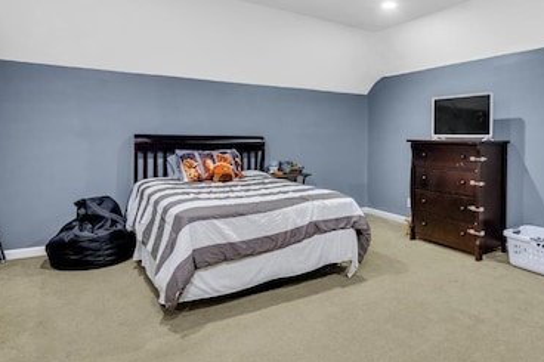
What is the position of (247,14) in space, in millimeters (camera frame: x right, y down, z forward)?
(-251, -1881, 4405)

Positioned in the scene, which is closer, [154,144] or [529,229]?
[529,229]

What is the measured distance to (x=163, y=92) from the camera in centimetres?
493

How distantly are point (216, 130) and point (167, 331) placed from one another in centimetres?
295

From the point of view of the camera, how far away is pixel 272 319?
2857mm

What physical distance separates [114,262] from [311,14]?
3332 millimetres

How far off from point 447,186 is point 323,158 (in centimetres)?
223

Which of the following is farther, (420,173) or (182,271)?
(420,173)

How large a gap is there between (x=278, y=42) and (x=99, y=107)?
211 cm

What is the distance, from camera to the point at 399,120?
5.58 m

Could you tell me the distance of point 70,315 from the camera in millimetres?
3147

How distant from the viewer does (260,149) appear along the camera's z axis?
549 centimetres

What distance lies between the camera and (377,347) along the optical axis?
7.89 ft

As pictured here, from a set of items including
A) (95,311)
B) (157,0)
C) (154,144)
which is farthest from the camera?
(154,144)

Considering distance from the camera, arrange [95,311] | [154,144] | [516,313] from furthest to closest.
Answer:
1. [154,144]
2. [95,311]
3. [516,313]

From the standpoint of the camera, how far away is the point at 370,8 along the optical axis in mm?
4174

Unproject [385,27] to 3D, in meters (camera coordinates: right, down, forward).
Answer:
(1.51, -2.05, 4.92)

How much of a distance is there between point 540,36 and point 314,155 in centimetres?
339

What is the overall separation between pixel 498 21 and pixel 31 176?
501 cm

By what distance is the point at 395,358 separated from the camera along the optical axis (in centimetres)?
228

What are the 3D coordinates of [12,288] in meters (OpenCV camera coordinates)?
(-1.97, 0.81, 3.73)

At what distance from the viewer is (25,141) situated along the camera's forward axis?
14.7 feet

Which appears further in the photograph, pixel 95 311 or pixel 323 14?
pixel 323 14
